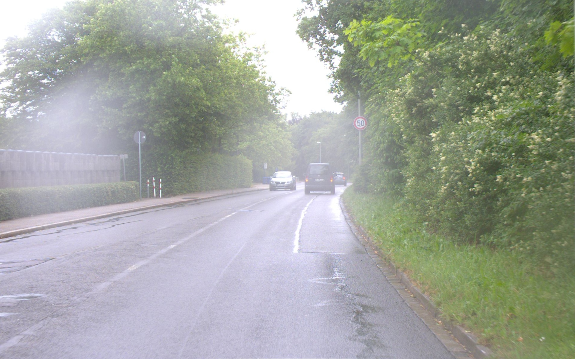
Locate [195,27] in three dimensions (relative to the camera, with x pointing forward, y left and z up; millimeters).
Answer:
(57424, 5046, 8267)

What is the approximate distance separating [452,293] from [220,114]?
53360mm

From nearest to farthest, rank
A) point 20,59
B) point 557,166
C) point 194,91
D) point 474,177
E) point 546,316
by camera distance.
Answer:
point 546,316, point 557,166, point 474,177, point 194,91, point 20,59

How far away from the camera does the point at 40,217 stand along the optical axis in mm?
29807

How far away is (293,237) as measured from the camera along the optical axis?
20887 mm

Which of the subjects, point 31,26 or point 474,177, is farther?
point 31,26

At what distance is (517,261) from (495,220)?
200 cm

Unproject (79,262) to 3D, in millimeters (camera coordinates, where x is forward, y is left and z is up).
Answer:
(15178, 3044, -1278)

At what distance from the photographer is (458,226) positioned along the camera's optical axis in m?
14.9

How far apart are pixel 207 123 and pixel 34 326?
50595 mm

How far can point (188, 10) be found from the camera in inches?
2183

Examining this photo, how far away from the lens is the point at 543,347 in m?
7.43

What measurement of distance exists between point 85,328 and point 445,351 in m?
3.29

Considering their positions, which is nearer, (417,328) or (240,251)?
(417,328)

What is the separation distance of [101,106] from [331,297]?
46.4 metres

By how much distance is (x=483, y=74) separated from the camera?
1644 cm

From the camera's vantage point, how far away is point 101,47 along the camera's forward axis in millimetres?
54479

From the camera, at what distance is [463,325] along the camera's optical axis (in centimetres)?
908

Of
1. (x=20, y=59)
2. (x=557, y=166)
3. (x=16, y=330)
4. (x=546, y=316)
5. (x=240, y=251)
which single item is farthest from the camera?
(x=20, y=59)

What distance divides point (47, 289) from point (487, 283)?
5.17 m

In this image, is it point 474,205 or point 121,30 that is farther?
point 121,30

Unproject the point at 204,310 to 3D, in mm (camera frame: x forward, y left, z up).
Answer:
(10509, 829, -1375)

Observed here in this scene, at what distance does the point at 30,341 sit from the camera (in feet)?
27.9
